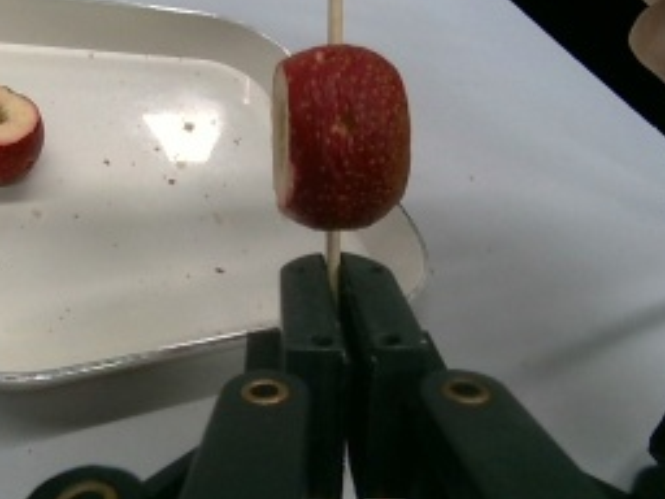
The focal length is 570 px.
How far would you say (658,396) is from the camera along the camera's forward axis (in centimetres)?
22.2

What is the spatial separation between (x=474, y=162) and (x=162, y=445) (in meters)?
0.212

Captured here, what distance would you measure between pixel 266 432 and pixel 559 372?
171 mm

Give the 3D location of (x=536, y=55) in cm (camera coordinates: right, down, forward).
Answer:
(15.1, -14.4, 44.4)

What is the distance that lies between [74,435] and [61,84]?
0.127 m

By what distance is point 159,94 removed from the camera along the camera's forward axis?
0.209m

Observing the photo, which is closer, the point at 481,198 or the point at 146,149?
the point at 146,149

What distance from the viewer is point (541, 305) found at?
230mm

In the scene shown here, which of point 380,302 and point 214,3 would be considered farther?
point 214,3

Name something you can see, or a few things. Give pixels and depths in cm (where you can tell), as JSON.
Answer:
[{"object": "white tray", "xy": [112, 310], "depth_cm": 14.0}, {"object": "red fruit ring", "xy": [341, 139]}]

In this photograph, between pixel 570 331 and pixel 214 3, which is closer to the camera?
pixel 570 331

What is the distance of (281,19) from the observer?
30.5 cm

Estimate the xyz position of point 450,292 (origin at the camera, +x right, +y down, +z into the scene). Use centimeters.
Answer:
(4.2, 1.6, 21.1)

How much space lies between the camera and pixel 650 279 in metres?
0.282

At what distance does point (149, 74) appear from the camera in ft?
0.705

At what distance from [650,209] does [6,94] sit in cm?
33.0

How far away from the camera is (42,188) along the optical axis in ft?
0.510

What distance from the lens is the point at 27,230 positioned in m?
0.144
